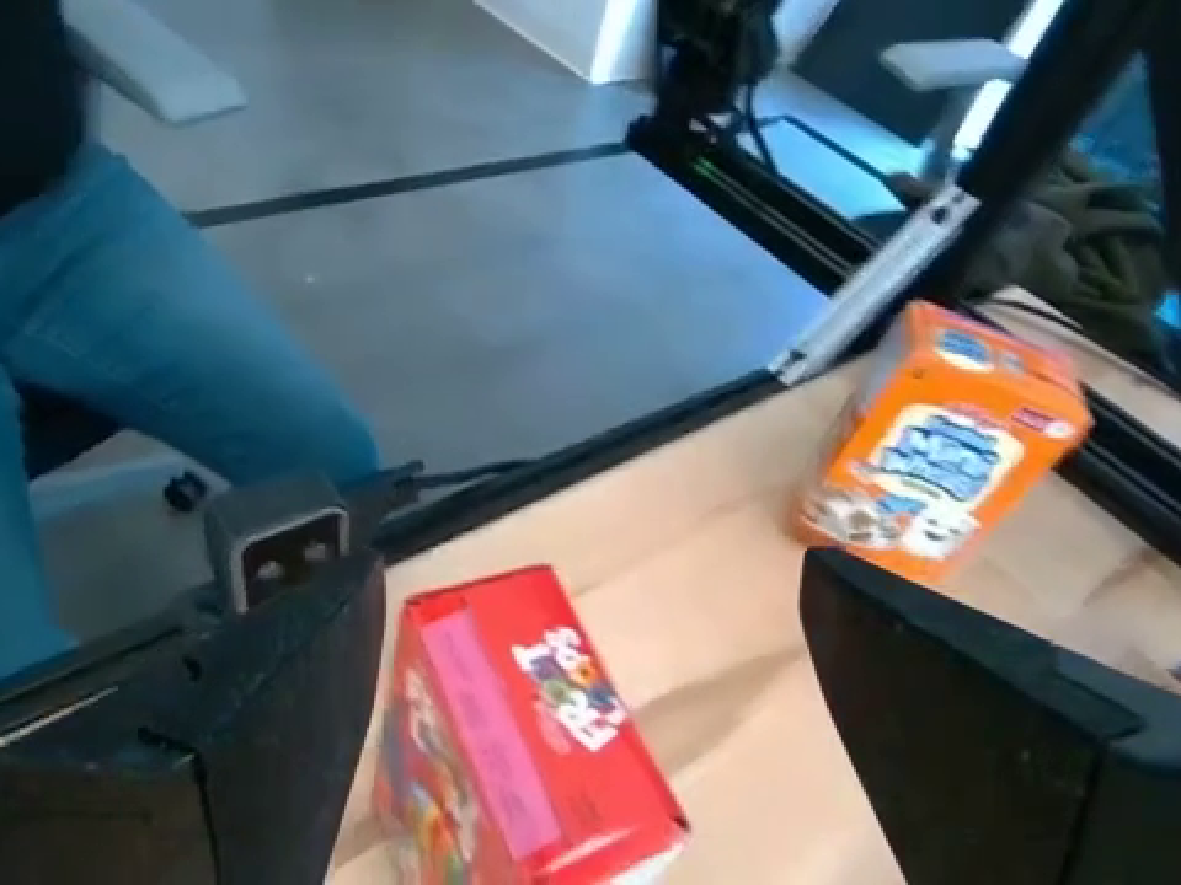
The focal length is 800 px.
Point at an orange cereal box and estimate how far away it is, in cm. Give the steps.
Position in the image: (963, 419)
Opposite edges: (851, 400), (1019, 497)
Apparent span = sqrt((1019 - 851)^2 + (497 - 400)^2) = 194 px
Physical span: about 8.0 cm
Depth = focal length * physical span / apparent span = 800 * 8.0 / 194 = 33.0 cm
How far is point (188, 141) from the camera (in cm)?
209.4
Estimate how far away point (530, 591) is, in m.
0.20
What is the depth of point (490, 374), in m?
1.68
